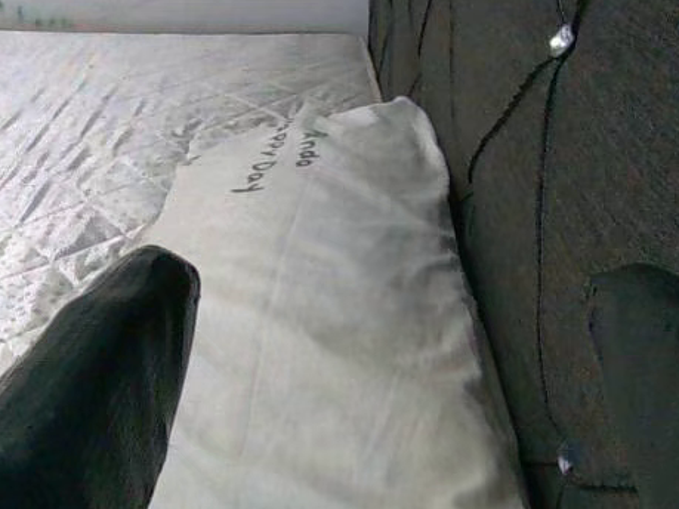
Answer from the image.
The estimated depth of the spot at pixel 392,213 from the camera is 488 mm.
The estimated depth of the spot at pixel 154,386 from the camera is 81 mm.
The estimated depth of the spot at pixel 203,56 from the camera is 1256 mm.
